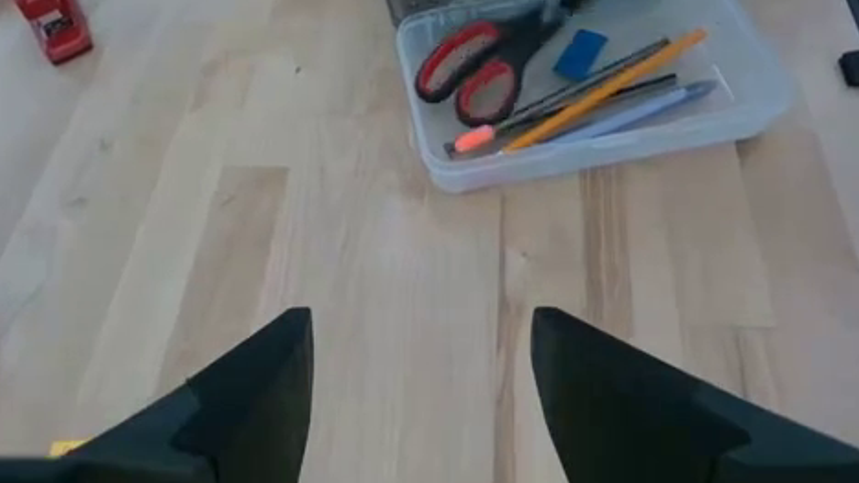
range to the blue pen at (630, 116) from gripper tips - 318 mm.
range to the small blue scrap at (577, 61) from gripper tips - 346 mm.
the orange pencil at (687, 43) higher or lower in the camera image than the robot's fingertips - Higher.
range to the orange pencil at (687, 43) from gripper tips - 371 mm.
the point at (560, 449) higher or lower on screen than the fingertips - Lower.
